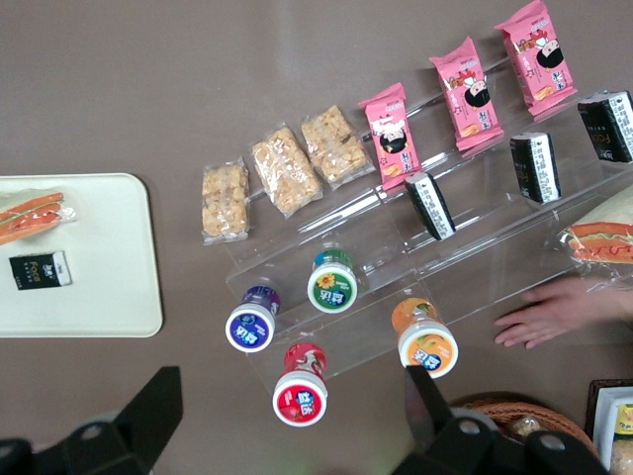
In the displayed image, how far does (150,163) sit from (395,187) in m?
0.36

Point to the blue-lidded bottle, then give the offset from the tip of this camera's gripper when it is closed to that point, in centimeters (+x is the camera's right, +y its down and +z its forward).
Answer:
(252, 321), offset (-6.7, 4.0, 27.6)

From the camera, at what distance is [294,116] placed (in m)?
0.54

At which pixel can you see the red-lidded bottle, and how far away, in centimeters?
(299, 397), 38.2 centimeters

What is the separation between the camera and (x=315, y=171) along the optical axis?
531 millimetres

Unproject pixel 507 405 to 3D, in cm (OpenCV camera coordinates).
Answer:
(29.3, 26.2, 59.2)

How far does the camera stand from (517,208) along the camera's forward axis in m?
0.55

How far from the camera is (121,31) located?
0.53 metres

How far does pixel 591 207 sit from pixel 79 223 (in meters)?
0.73

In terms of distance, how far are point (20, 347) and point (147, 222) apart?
33.3 cm

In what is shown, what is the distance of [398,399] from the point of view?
635 millimetres

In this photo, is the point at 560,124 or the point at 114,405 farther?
the point at 114,405

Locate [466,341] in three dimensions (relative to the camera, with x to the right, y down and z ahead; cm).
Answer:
(23.2, 16.6, 60.7)

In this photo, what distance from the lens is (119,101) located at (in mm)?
551

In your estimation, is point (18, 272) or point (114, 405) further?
point (114, 405)

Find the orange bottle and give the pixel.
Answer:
(427, 342)

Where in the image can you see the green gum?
[333, 282]

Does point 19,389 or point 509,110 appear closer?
point 509,110

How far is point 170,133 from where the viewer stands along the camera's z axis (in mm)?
558

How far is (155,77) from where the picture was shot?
21.33 inches

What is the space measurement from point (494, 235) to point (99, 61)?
2.051ft
